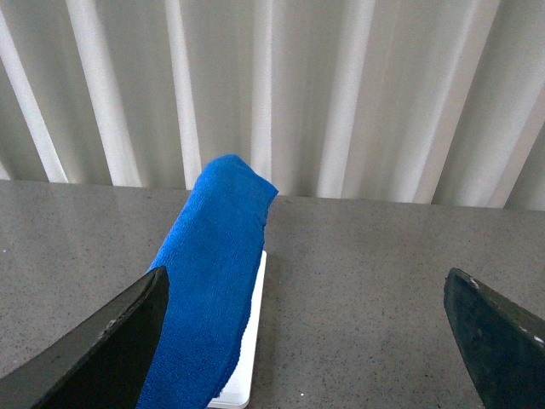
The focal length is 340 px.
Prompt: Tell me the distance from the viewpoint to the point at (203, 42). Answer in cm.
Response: It's roughly 56.8 cm from the lens.

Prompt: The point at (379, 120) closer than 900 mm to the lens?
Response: Yes.

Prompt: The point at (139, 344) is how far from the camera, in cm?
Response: Somewhere near 8.3 cm.

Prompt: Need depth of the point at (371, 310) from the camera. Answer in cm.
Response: I'd say 45.8 cm.

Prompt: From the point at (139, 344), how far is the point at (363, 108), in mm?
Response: ~599 mm

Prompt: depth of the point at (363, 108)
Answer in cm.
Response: About 60.7 cm from the camera.

